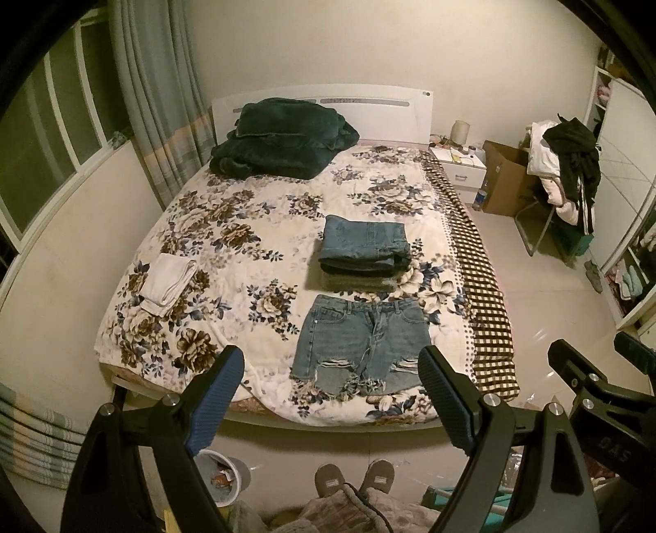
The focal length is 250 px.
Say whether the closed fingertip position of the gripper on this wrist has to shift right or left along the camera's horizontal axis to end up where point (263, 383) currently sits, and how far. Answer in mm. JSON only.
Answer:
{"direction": "left", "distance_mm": 206}

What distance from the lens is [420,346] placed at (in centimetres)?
75.0

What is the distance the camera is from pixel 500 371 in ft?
2.216

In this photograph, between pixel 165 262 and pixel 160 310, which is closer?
pixel 160 310

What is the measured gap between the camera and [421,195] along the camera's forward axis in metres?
1.269

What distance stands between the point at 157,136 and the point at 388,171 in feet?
5.068

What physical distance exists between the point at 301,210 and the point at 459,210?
0.833 m

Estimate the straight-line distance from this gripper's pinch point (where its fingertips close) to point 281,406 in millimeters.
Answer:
659

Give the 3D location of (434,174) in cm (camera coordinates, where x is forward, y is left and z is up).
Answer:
(143.1, -67.3, 65.9)

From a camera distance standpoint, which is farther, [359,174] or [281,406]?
[359,174]

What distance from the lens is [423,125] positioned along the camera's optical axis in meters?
1.686

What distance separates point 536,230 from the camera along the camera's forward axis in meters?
1.827

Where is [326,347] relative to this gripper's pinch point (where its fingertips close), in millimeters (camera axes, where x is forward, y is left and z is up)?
(644, 13, -186)

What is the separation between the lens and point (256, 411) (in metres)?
0.672

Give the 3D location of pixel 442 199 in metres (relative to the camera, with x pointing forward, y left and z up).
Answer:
(1.255, -0.620, 0.433)

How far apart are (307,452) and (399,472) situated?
42.8 cm

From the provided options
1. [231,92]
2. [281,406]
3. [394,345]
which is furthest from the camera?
[231,92]

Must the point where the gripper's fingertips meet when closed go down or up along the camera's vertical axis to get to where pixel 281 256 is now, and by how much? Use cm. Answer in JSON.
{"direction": "up", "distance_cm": 11.8}

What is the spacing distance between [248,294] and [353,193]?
770 mm

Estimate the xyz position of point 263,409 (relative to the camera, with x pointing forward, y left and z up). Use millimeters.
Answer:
(673, 204, -403)

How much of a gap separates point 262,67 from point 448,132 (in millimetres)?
1661

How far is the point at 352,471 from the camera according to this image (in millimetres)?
859

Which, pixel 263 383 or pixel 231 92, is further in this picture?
pixel 231 92

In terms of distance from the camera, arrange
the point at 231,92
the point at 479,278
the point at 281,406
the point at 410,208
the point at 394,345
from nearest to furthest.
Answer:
the point at 281,406 < the point at 394,345 < the point at 479,278 < the point at 410,208 < the point at 231,92

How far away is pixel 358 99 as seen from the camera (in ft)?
5.183

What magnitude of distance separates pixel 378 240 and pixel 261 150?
3.337 feet

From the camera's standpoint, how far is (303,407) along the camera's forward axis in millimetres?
676
